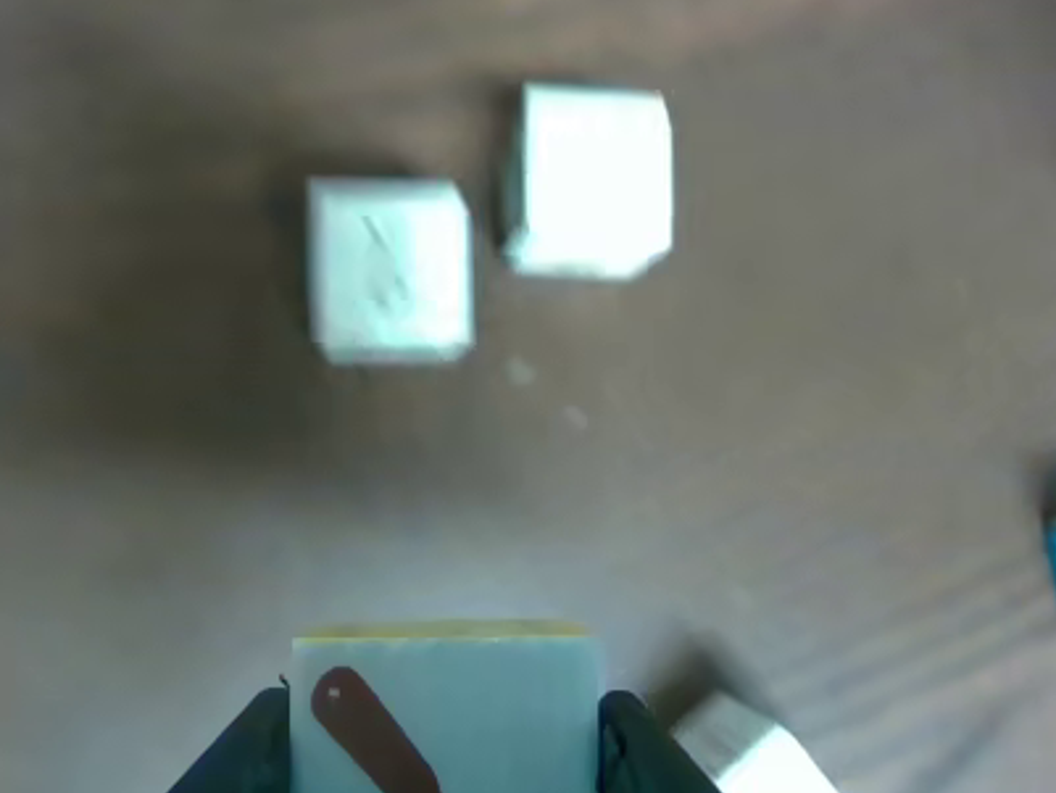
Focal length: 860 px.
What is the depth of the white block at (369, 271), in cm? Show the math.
Actual span ≈ 3.2 cm
Endpoints: (312, 271), (470, 271)
Span in pixels = 470 − 312 = 158 px
Depth = focal length × actual span / span in pixels = 860 × 3.2 / 158 = 17.4 cm
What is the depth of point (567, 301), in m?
0.208
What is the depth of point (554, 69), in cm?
21.1
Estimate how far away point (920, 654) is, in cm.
21.2
